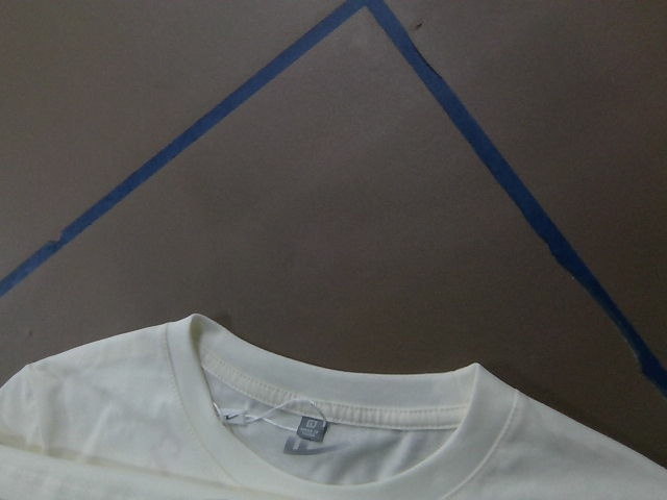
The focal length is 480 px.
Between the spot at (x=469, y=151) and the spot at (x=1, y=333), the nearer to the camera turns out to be the spot at (x=469, y=151).
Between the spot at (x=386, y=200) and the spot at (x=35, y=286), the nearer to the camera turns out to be the spot at (x=386, y=200).
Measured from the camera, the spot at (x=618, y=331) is 23.8 cm away.
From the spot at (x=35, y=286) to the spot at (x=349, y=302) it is 21.9 cm.
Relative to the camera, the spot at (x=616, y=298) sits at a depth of 23.9 cm.
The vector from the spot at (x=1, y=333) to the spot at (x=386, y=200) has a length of 28.0 cm.
